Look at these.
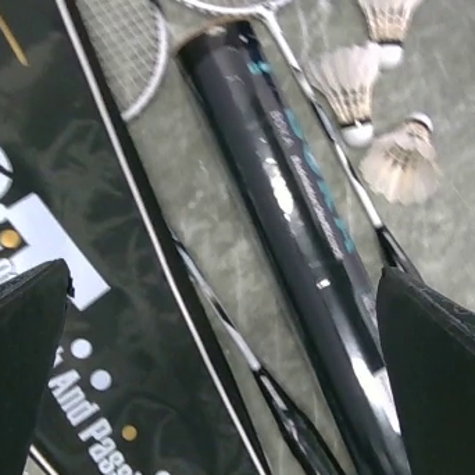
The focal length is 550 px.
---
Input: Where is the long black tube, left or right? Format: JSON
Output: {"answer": "right"}
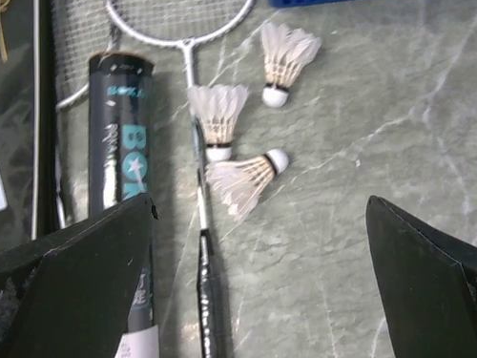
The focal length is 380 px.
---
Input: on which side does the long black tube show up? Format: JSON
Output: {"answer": "left"}
